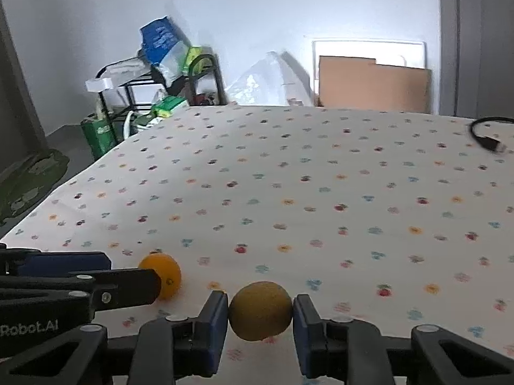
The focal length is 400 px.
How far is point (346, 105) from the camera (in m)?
1.55
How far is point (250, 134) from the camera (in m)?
0.38
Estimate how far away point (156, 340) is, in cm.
8.3
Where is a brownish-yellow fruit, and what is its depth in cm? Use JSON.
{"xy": [260, 310], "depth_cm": 13.2}
